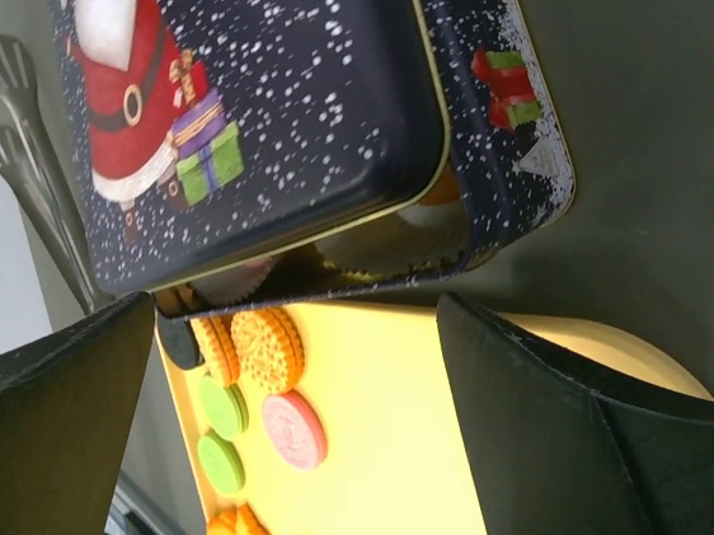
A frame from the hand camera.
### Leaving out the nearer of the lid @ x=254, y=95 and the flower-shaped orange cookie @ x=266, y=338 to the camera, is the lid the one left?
no

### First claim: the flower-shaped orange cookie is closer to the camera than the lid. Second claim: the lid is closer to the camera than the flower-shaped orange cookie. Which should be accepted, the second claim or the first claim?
the second claim

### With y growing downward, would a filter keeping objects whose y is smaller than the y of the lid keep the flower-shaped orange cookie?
no

